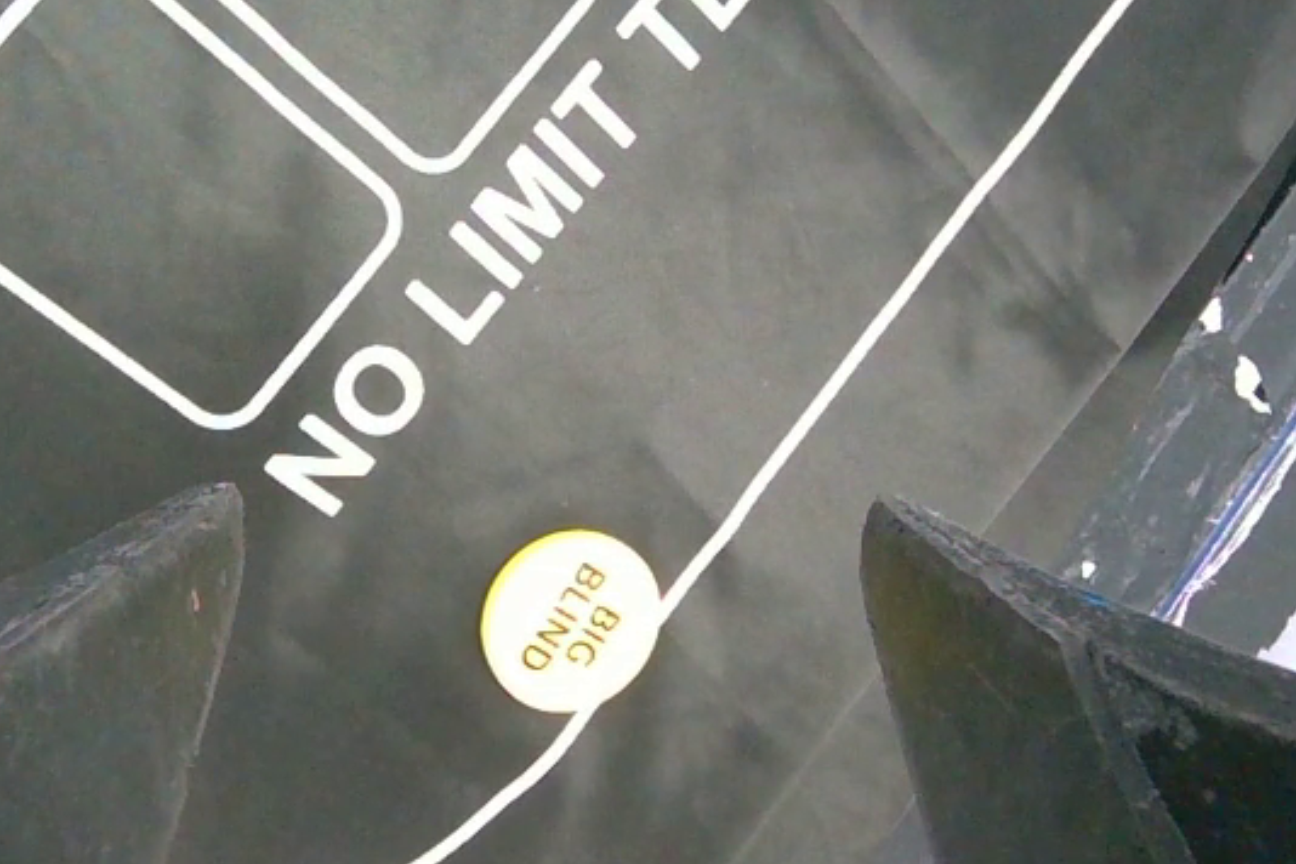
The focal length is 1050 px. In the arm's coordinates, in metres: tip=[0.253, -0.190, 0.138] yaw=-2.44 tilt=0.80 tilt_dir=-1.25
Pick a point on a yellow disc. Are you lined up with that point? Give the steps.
Yellow disc: at (571, 607)
Going straight down, the gripper lands at: (380, 393)
Error right in the image ~ 0.051 m
Error up in the image ~ -0.061 m
Image right, in the arm's axes = (cos(yaw), sin(yaw)) = (cos(-2.44), sin(-2.44)) = (-0.764, -0.645)
Image up, in the arm's axes = (-sin(yaw), cos(yaw)) = (0.645, -0.764)
Move = error right * image right + error up * image up = 0.051 * (-0.764, -0.645) + (-0.061) * (0.645, -0.764) = (-0.078, 0.014) m
Target = tip + move = (0.253, -0.190) + (-0.078, 0.014) = (0.175, -0.176) m
Length of the move = sqrt((-0.078)**2 + 0.014**2) = 0.079 m
Lined up (within 0.02 m)? 0.079 >= 0.02, so no
